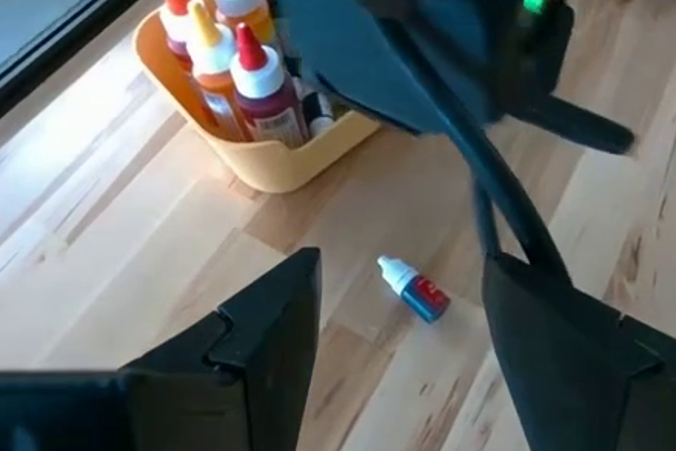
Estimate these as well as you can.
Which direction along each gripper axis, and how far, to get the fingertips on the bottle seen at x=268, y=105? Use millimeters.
left 66, up 3 and forward 185
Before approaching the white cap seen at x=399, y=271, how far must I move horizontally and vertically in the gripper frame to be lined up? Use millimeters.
right 9 and down 91
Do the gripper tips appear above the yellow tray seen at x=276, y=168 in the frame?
no
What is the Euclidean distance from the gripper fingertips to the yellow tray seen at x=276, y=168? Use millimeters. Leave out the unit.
207
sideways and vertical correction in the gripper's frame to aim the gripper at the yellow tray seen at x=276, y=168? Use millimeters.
left 66 and down 37
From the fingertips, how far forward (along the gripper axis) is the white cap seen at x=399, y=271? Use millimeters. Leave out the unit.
164
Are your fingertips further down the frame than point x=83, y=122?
yes
